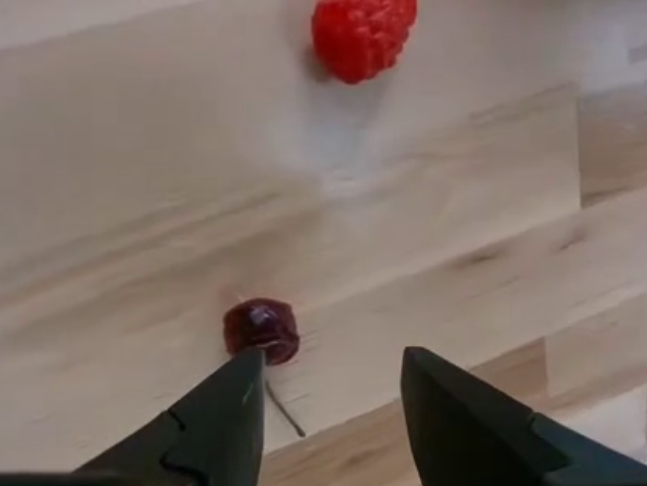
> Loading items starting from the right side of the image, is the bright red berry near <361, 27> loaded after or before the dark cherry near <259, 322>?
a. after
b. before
b
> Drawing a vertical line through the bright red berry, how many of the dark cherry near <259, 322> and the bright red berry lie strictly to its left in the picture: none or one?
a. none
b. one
b
